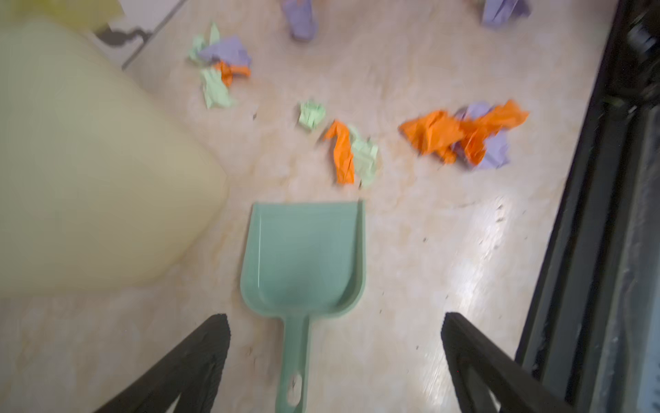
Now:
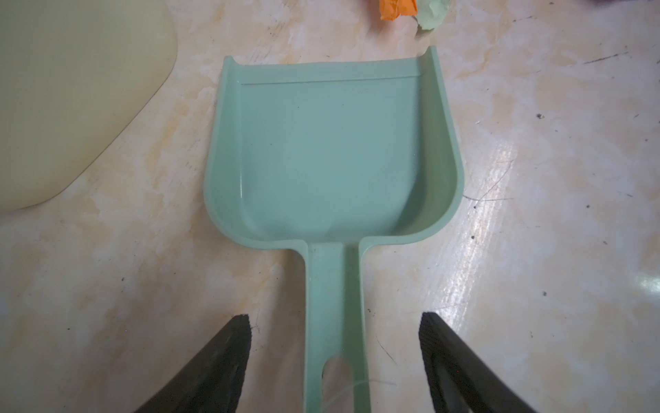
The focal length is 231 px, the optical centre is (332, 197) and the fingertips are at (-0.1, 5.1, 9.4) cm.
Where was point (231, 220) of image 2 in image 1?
[252, 298]
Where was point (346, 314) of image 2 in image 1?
[301, 354]
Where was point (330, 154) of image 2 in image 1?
[306, 259]
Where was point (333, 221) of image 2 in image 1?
[304, 300]
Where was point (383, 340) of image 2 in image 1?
[327, 368]
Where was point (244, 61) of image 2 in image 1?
[264, 200]
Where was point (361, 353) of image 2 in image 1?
[306, 371]
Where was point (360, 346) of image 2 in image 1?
[306, 368]
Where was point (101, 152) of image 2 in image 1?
[186, 251]
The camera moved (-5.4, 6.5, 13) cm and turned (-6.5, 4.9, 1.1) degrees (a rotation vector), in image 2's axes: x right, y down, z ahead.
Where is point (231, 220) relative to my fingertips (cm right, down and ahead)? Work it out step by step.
Same point in image 1: (252, 298)
Lens distortion: small, but non-square pixels can throw off triangulation
Depth by eye ~ 13.8 cm
Right of the camera = (x - centre x) * depth / focal length = (231 - 332) * 13.8 / 231 = -6.0 cm
Down from the camera = (y - centre y) * depth / focal length = (220 - 197) * 13.8 / 231 = 1.4 cm
From the fingertips = (right, down, depth) - fingertips = (-6.0, 1.4, 13.8) - (-0.1, 5.1, 9.4) = (-5.9, -3.7, 4.4) cm
Between the fingers? no
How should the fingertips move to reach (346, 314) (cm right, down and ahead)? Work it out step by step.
Same point in image 1: (301, 354)
Lens distortion: small
With the camera's turn undone = (301, 354) rotated by (6.5, -4.9, -1.1) degrees = (286, 321)
Disparity in x = 286 - 346 = -60 px
Pixels from centre = 286 - 332 = -46 px
Depth = (focal length * move right - pixels from centre * move ahead) / disparity = (231 * (-5.4) - (-46) * 13) / (-60) = (-1247.4 - (-598)) / (-60) = -649.4 / (-60) = 10.8 cm
Right of the camera ~ 0.7 cm
Down from the camera ~ 5.2 cm
From the fingertips = (right, down, depth) - fingertips = (0.7, 5.2, 10.8) - (-0.1, 5.1, 9.4) = (0.8, 0.1, 1.4) cm
Between the fingers? maybe
